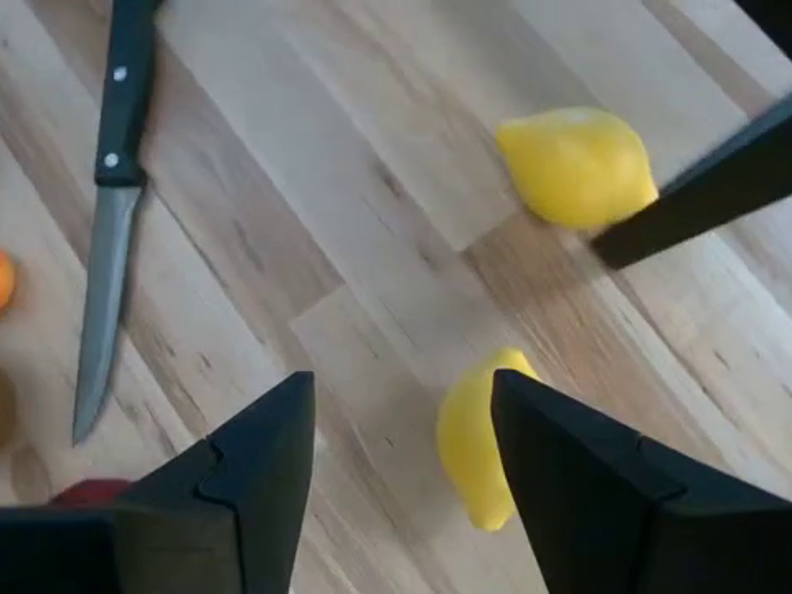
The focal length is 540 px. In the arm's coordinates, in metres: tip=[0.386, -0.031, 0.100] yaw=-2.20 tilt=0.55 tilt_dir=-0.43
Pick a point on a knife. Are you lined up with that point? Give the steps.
Knife: at (129, 60)
Spot straight below the gripper: (423, 393)
Error right in the image ≈ -0.126 m
Error up in the image ≈ 0.144 m
Image right, in the arm's axes = (cos(yaw), sin(yaw)) = (cos(-2.20), sin(-2.20)) = (-0.589, -0.808)
Image up, in the arm's axes = (-sin(yaw), cos(yaw)) = (0.808, -0.589)
Move = error right × image right + error up × image up = -0.126 × (-0.589, -0.808) + 0.144 × (0.808, -0.589) = (0.191, 0.017) m
Goal = tip + move = (0.386, -0.031) + (0.191, 0.017) = (0.577, -0.014) m
Distance to move = √(0.191² + 0.017²) = 0.192 m
Lined up (within 0.02 m)? 0.192 ≥ 0.02, so no
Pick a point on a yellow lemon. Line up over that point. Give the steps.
Yellow lemon: at (573, 149)
Spot straight below the gripper: (423, 393)
Error right in the image ≈ 0.055 m
Error up in the image ≈ 0.087 m
Image right, in the arm's axes = (cos(yaw), sin(yaw)) = (cos(-2.20), sin(-2.20)) = (-0.589, -0.808)
Image up, in the arm's axes = (-sin(yaw), cos(yaw)) = (0.808, -0.589)
Move = error right × image right + error up × image up = 0.055 × (-0.589, -0.808) + 0.087 × (0.808, -0.589) = (0.038, -0.096) m
Goal = tip + move = (0.386, -0.031) + (0.038, -0.096) = (0.424, -0.127) m
Distance to move = √(0.038² + (-0.096)²) = 0.103 m
Lined up already (within 0.02 m)? 0.103 ≥ 0.02, so no
